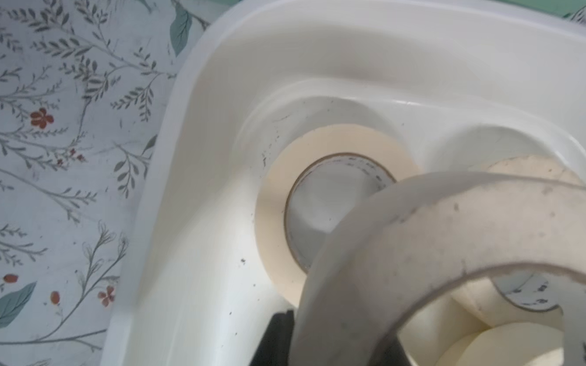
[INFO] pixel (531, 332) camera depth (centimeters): 16.8
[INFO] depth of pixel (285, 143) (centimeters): 22.8
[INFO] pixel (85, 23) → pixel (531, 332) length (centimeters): 36.9
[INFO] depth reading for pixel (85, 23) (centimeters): 23.8
